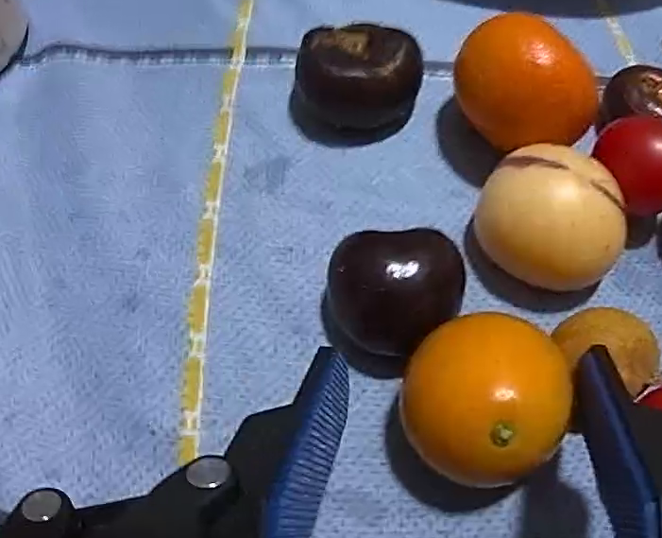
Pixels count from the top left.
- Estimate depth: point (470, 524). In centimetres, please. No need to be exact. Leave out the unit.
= 12
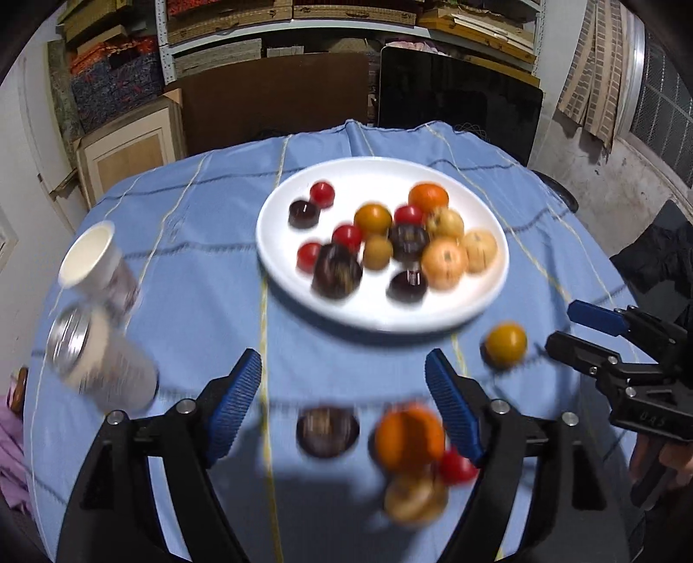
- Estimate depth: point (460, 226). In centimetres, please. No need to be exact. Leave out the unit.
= 24
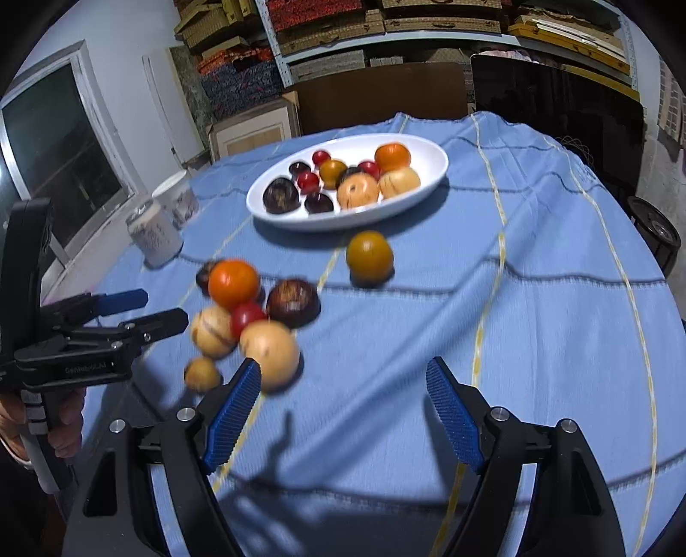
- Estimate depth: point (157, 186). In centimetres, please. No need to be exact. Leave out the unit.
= 113
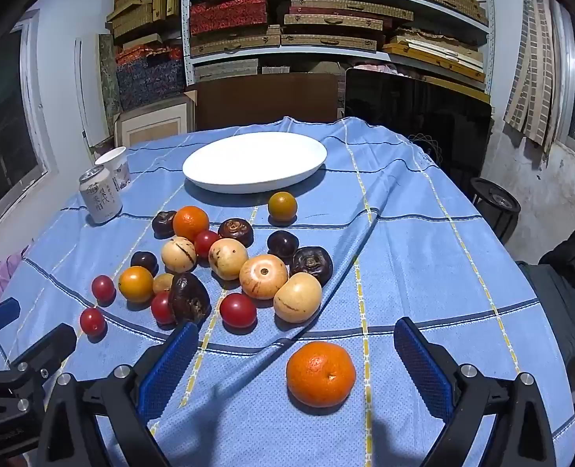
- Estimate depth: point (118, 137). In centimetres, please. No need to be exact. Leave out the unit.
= 127
